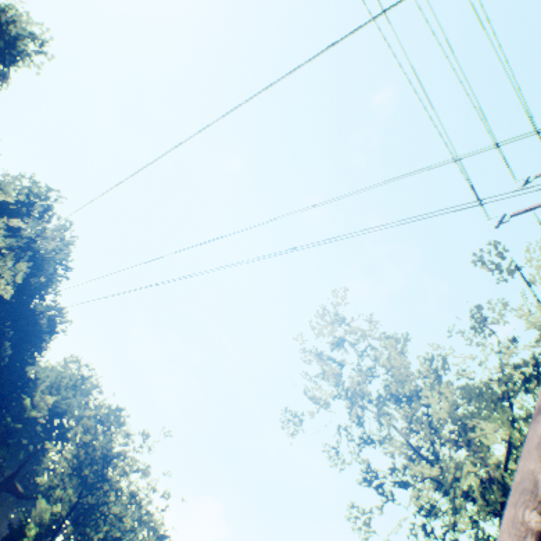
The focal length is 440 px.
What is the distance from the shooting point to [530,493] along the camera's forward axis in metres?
2.20

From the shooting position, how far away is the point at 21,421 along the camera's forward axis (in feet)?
245

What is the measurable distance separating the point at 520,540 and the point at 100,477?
6053cm

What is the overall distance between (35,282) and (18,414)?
93.2ft

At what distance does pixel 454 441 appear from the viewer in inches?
694

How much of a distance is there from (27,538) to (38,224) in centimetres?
4754

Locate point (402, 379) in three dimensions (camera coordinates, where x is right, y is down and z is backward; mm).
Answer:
(5069, 4243, -18009)

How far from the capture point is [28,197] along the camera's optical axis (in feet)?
223

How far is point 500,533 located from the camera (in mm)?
2107

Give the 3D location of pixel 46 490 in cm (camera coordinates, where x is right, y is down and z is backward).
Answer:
(-4059, 3936, -7765)

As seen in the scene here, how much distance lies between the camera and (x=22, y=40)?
5462cm

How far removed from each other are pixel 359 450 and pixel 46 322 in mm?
58699

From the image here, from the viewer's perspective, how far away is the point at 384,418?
55.3ft

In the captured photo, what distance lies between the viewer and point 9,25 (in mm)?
53278

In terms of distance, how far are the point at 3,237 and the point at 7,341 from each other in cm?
1555

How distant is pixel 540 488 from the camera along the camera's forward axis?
7.26 ft

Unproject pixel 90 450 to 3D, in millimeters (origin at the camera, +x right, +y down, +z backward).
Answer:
(-22553, 22198, -53953)
